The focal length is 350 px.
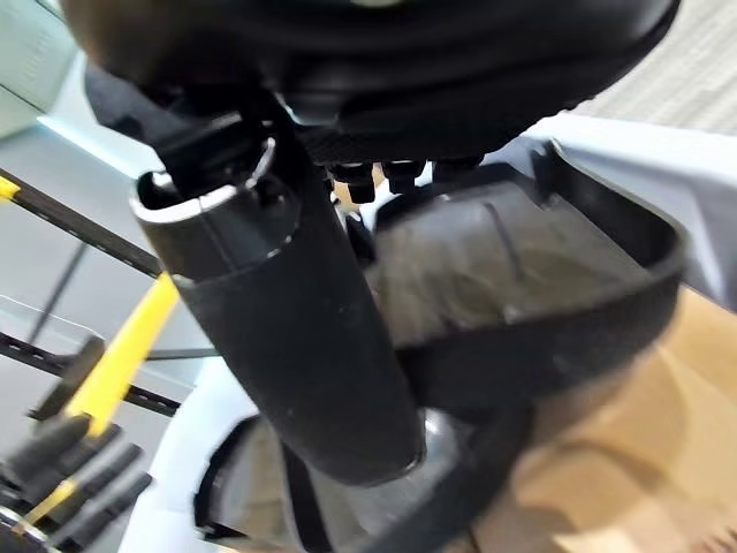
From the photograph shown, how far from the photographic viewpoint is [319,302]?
0.207 feet

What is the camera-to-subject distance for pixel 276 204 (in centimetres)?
5.5

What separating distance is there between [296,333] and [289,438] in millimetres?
29

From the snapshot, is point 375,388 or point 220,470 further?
point 220,470

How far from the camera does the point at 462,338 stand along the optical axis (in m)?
0.095

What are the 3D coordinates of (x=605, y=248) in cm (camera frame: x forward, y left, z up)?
(15.3, -10.5, 1.7)

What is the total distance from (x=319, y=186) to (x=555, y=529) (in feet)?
0.523

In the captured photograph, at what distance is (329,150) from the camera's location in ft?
0.206

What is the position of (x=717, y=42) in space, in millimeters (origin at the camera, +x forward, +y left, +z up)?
(773, -804, 560)

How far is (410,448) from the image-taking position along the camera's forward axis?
0.084 m

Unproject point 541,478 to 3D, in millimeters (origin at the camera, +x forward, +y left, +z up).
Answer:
(150, -75, -82)

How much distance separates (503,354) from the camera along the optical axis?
9.7 cm

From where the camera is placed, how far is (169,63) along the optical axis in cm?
4.5

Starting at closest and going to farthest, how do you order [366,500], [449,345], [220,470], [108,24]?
[108,24] < [449,345] < [366,500] < [220,470]

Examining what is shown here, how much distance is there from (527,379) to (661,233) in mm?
86

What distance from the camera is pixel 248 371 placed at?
0.066 metres

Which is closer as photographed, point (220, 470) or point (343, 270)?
point (343, 270)

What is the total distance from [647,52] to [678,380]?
0.135 metres

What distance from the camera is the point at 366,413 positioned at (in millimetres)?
74

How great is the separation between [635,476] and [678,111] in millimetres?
970

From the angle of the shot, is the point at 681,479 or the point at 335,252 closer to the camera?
the point at 335,252

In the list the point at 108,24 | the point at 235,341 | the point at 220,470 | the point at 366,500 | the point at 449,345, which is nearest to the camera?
the point at 108,24
